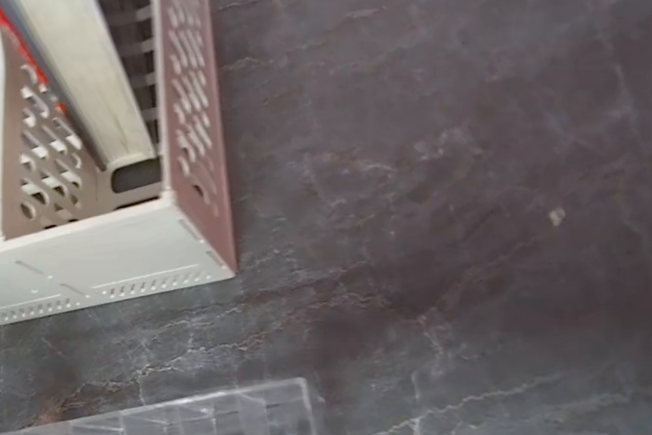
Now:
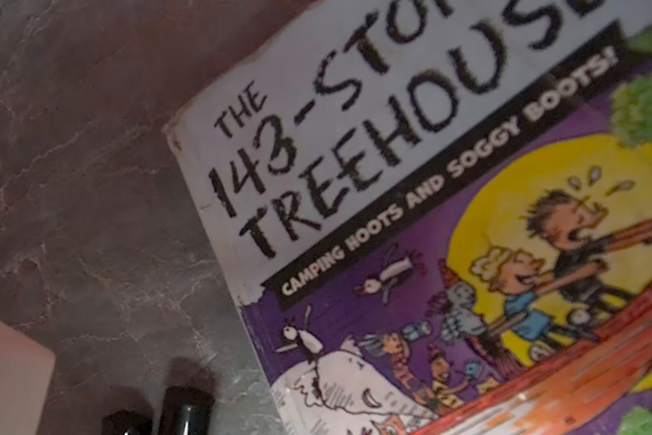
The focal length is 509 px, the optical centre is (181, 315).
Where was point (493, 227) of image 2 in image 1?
out of view
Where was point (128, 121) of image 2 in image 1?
[596, 386]
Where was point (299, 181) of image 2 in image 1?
out of view
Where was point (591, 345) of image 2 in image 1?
out of view
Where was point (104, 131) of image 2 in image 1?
[562, 390]
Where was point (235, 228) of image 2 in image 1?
out of view
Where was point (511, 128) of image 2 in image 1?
out of view
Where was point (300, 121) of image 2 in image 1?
out of view
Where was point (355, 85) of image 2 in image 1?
out of view
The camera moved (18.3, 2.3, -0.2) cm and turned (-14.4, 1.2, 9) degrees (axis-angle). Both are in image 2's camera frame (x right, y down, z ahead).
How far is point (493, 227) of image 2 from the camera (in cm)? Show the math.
In image 1: out of view, so can't triangulate
Depth ≈ 13.8 cm
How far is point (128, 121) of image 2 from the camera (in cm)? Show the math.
In image 1: (596, 386)
Lens distortion: small, but non-square pixels can throw off triangulation
Depth ≈ 20.7 cm
